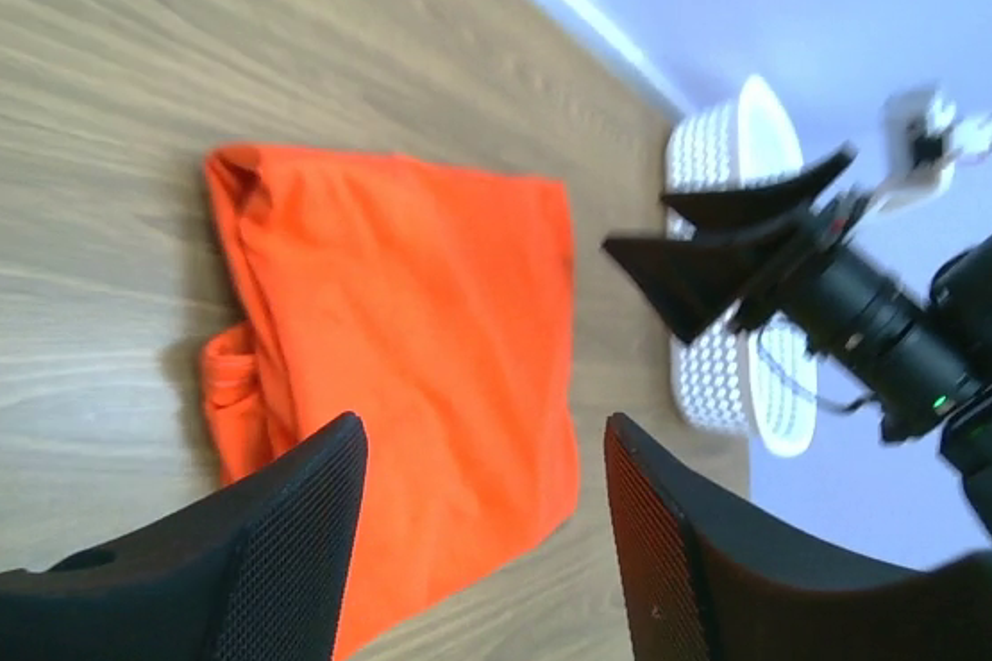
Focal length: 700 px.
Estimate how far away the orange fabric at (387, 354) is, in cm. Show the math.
True span ≈ 22.0 cm
Endpoints: (382, 155), (396, 623)
Apparent span = √((396 − 382)² + (623 − 155)²) = 468 px
Distance = focal length × true span ÷ apparent span = 700 × 22.0 ÷ 468 = 32.9 cm
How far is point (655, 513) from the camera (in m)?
0.10
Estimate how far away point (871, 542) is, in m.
0.80
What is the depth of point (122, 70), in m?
0.26
